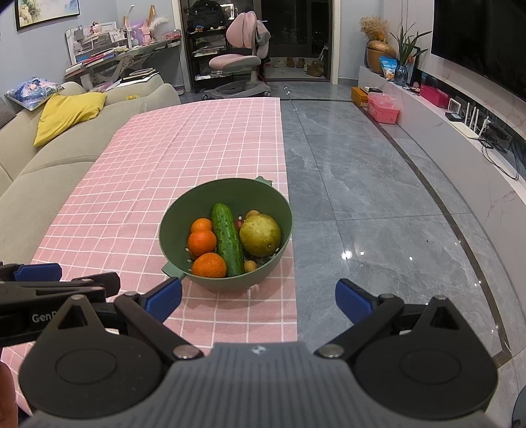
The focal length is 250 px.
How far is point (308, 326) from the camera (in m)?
0.711
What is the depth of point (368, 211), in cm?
102.5
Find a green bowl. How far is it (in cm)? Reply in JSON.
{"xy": [243, 195], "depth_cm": 42.4}
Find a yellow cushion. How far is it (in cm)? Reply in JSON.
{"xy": [62, 112], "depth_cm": 98.8}
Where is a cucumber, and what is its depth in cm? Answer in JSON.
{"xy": [229, 244], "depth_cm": 35.8}
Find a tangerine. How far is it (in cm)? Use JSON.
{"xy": [210, 265], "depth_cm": 30.9}
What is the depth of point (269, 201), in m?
0.400
